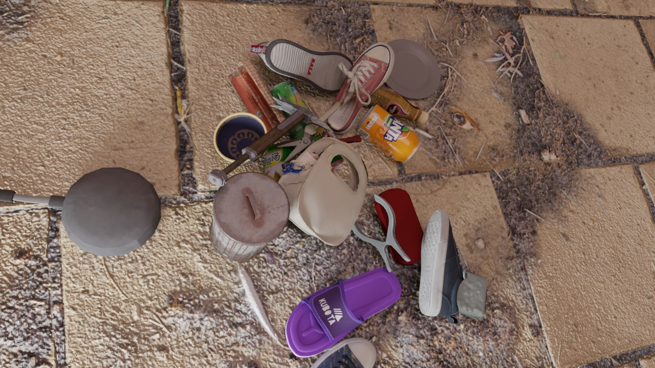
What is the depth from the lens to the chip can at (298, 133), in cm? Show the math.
Edge pixels: (271, 89), (308, 145)
True span across the view ≈ 15.0 cm
Span in the image = √((308 - 271)² + (145 - 89)²) = 67 px
Focal length ≈ 470 px
Distance from the camera = focal length · true span / span in the image = 470 · 15.0 / 67 = 105.2 cm
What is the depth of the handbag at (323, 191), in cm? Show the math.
Edge pixels: (328, 137), (328, 245)
True span across the view ≈ 22.2 cm
Span in the image = 245 - 137 = 108 px
Distance from the camera = focal length · true span / span in the image = 470 · 22.2 / 108 = 96.6 cm
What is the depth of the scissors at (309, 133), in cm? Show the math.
Edge pixels: (272, 105), (360, 140)
True span across the view ≈ 20.3 cm
Span in the image = √((360 - 272)² + (140 - 105)²) = 95 px
Distance from the camera = focal length · true span / span in the image = 470 · 20.3 / 95 = 100.4 cm
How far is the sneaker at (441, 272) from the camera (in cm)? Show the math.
Edge pixels: (441, 209), (436, 316)
True span across the view ≈ 22.6 cm
Span in the image = √((441 - 436)² + (316 - 209)²) = 107 px
Distance from the camera = focal length · true span / span in the image = 470 · 22.6 / 107 = 99.3 cm
